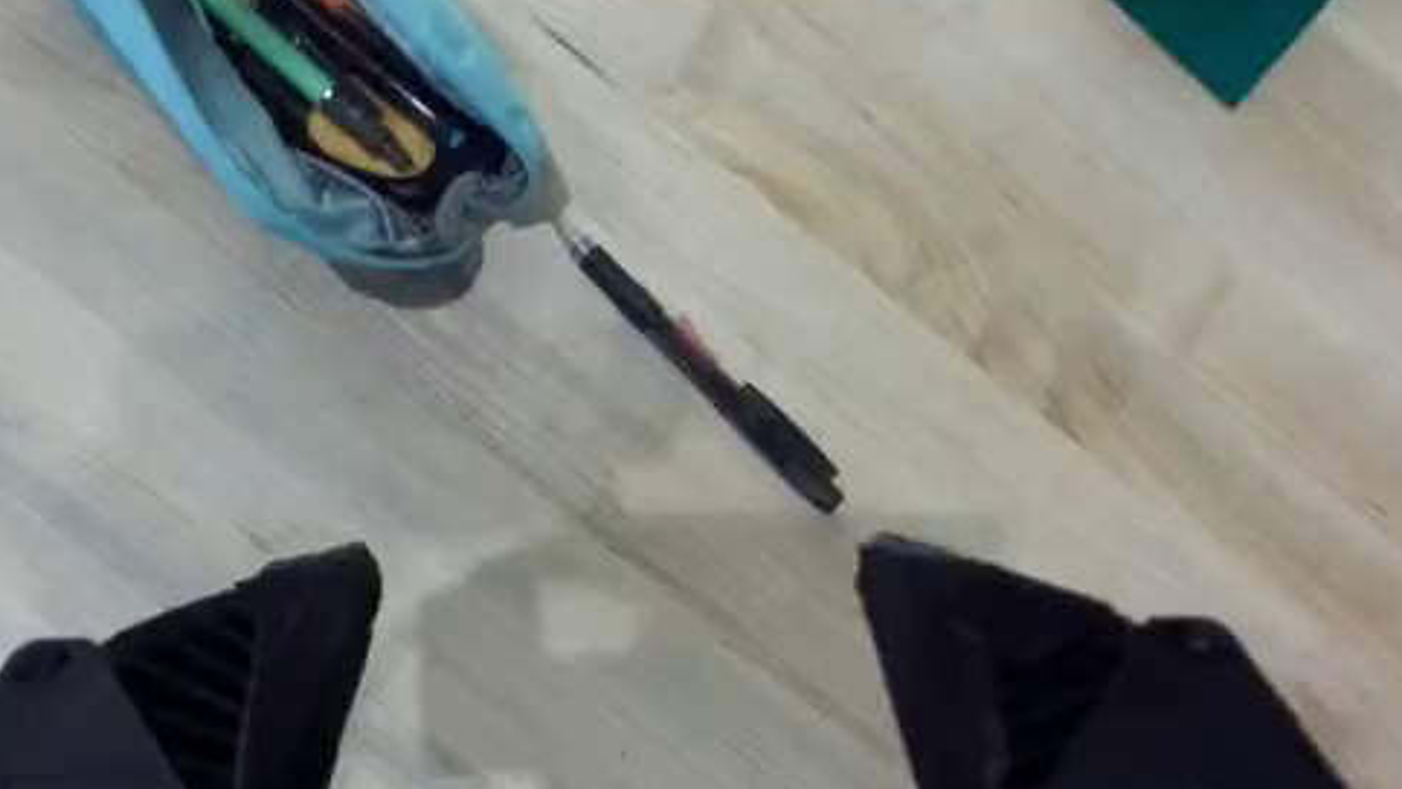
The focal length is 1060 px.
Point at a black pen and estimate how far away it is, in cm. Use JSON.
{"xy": [767, 430], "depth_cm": 38.2}
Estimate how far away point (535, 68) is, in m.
0.384
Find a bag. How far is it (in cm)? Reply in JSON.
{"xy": [402, 250], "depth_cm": 32.5}
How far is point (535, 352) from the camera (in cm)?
38.4
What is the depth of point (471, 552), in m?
0.382
